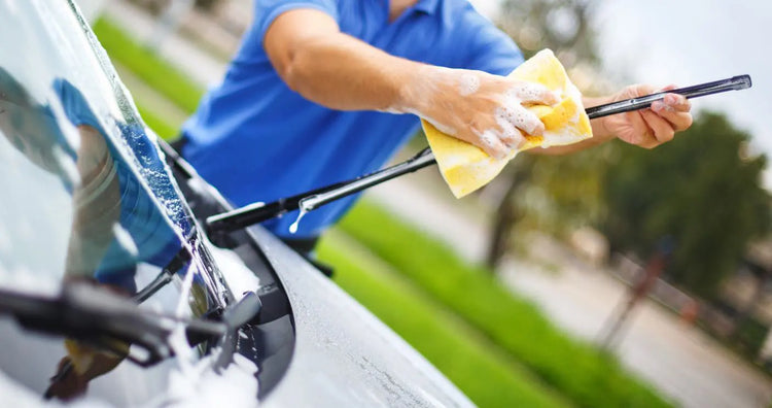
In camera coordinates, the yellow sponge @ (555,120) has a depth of 103.5 centimeters.
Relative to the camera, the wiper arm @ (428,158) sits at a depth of 114.2 centimeters.
